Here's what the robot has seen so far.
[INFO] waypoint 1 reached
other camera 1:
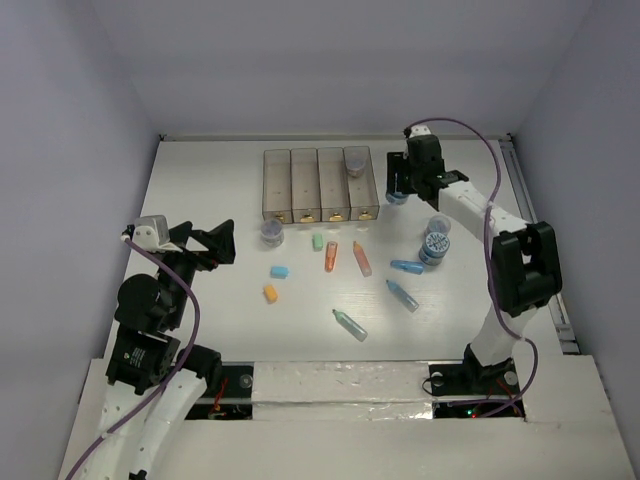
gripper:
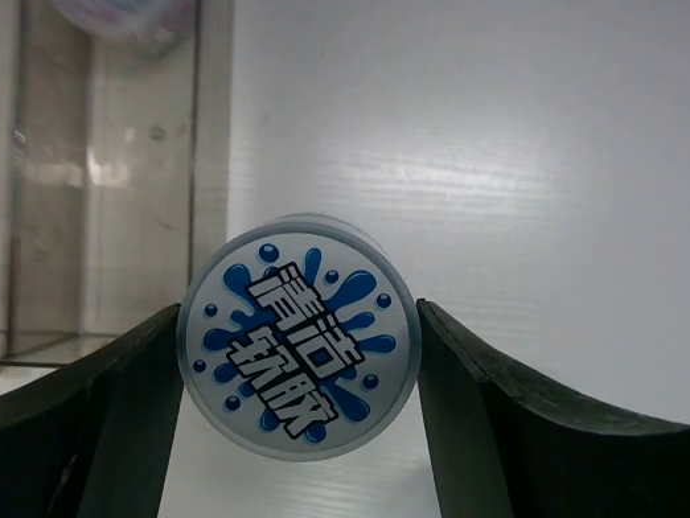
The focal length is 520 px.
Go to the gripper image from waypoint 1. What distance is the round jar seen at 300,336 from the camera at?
131 millimetres
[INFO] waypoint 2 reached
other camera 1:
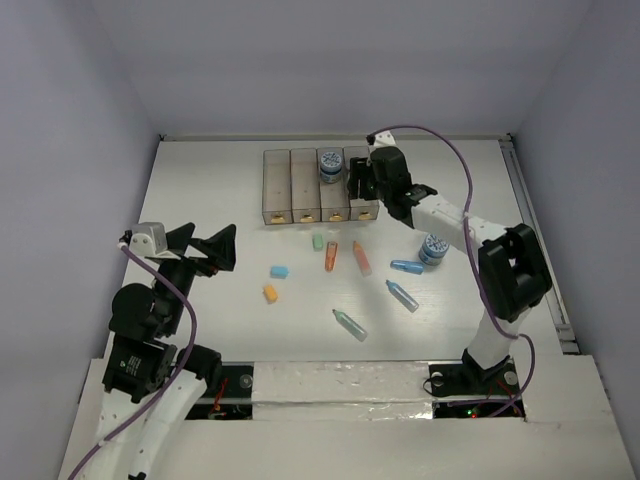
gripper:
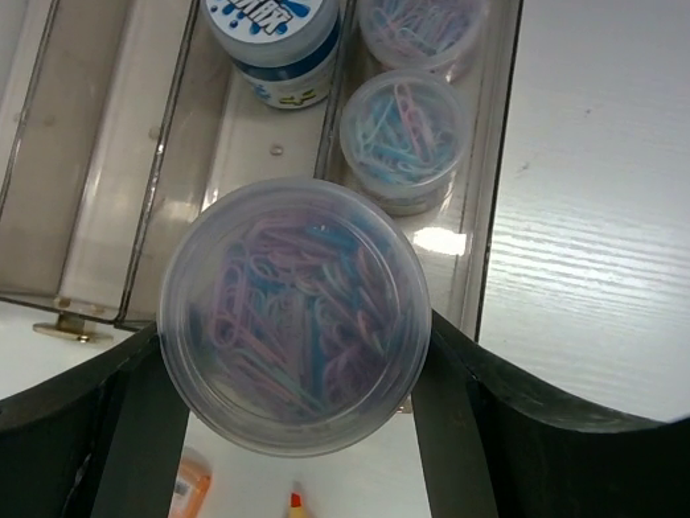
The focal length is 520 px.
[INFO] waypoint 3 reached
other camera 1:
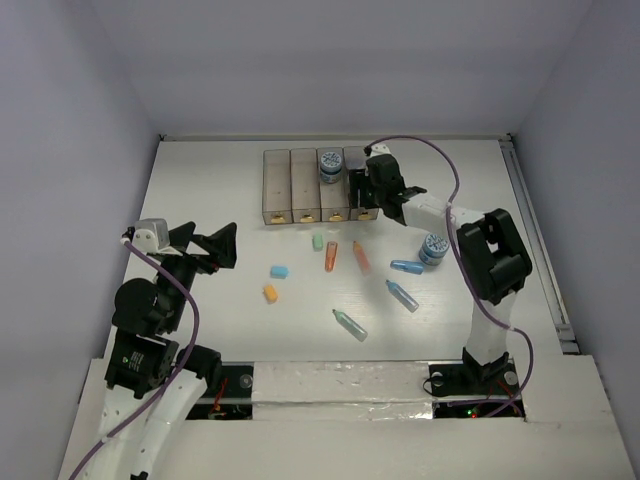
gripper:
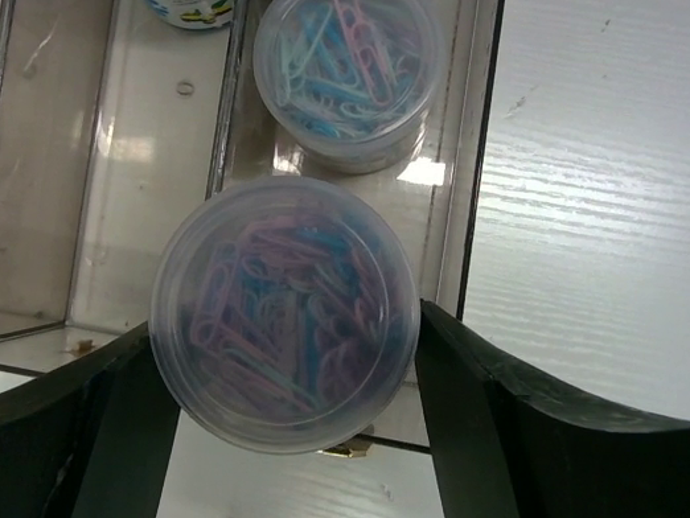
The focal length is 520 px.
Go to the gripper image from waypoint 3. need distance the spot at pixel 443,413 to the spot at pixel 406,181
114 millimetres
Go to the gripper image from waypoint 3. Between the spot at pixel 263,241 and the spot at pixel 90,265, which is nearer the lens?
the spot at pixel 263,241
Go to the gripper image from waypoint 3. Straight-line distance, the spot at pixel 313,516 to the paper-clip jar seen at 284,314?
138 millimetres
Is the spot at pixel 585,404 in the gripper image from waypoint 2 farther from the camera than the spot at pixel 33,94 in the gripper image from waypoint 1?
no
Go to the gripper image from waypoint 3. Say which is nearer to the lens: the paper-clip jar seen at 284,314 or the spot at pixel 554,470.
the spot at pixel 554,470
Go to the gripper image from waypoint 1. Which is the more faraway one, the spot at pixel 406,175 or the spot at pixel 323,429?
the spot at pixel 406,175
